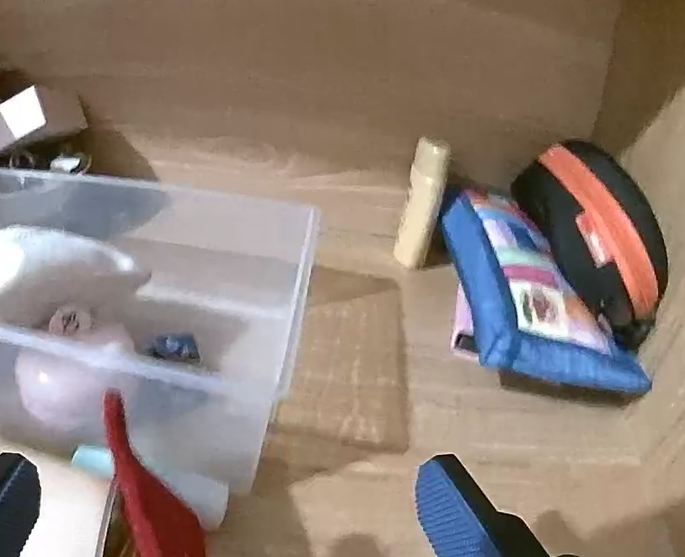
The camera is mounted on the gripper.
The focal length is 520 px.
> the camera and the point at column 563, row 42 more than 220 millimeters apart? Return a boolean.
true
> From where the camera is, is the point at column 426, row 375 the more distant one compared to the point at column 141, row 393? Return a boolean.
true
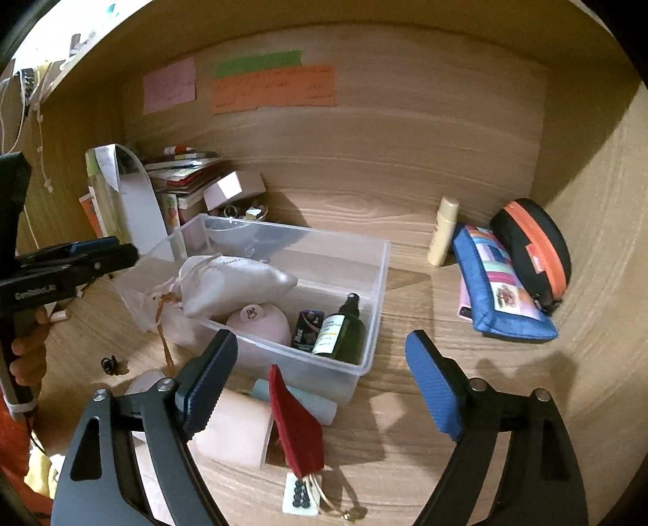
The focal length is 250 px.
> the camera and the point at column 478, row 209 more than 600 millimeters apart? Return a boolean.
false
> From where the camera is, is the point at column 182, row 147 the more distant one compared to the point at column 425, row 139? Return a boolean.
true
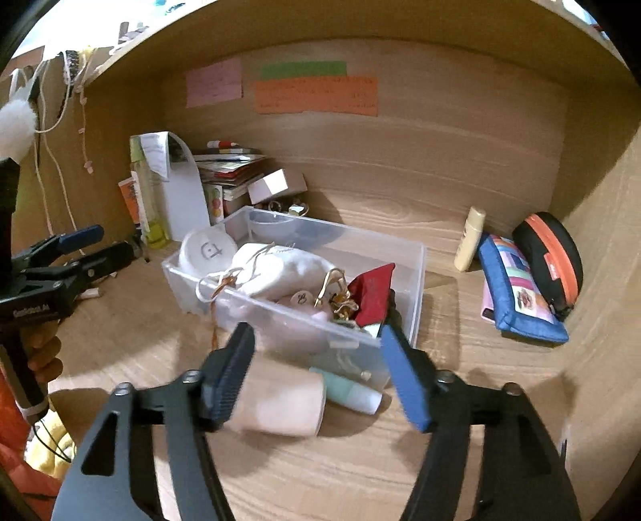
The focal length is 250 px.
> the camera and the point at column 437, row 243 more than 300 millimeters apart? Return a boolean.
true
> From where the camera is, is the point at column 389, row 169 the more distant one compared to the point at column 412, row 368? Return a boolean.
true
